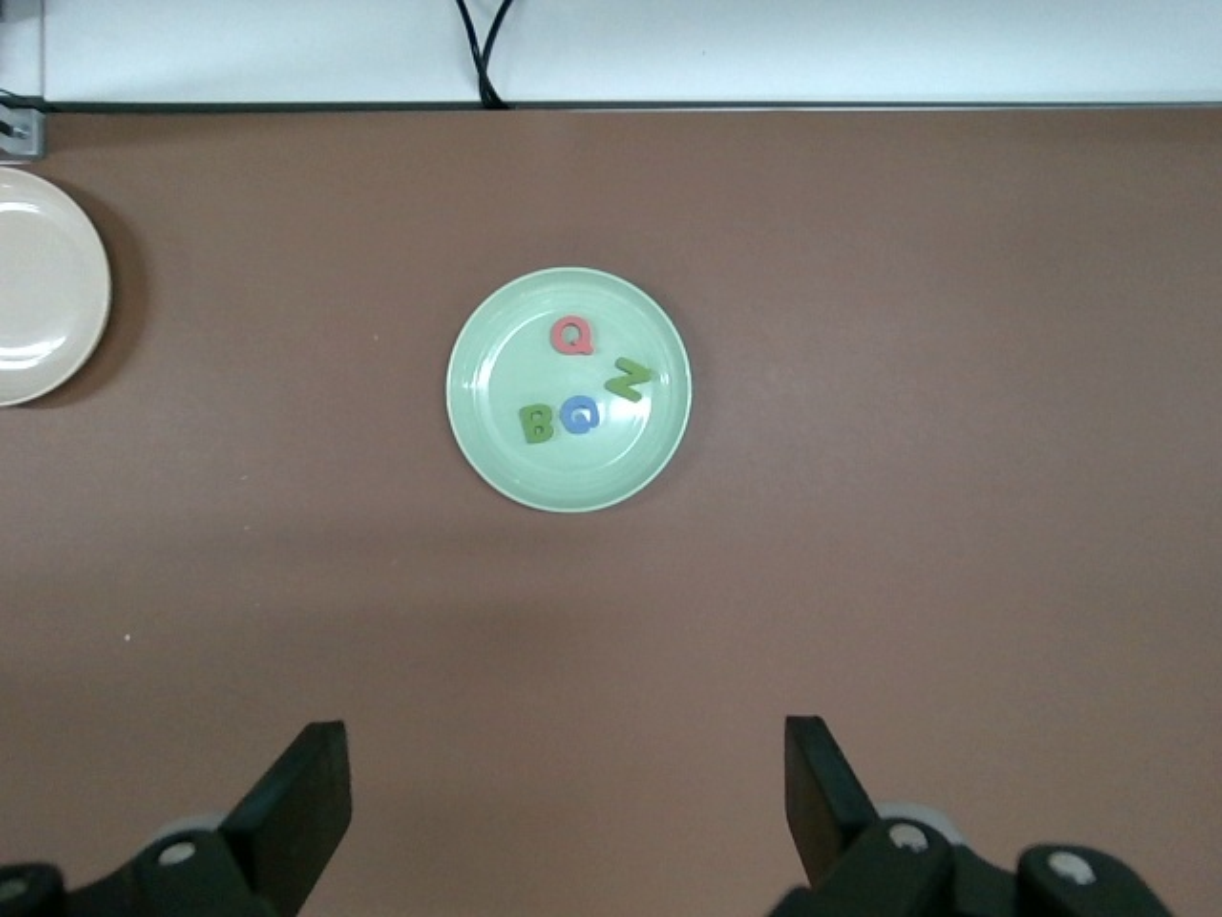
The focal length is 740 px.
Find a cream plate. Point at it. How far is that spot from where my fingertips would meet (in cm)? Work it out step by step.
Where the fingertips would meet: pixel (567, 730), depth ≈ 16.4 cm
Cream plate: pixel (39, 287), depth ≈ 62.2 cm
Forward = object depth − fingertip depth = 62.2 − 16.4 = 45.8 cm
Right of the fingertips ≈ -48.0 cm
Down from the fingertips ≈ -20.8 cm
Distance = √(forward² + right² + down²) = √(45.8² + (-48.0)² + (-20.8)²) = 69.5 cm
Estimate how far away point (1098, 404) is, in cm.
61.2
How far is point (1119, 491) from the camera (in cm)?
61.2
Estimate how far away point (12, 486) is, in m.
0.631
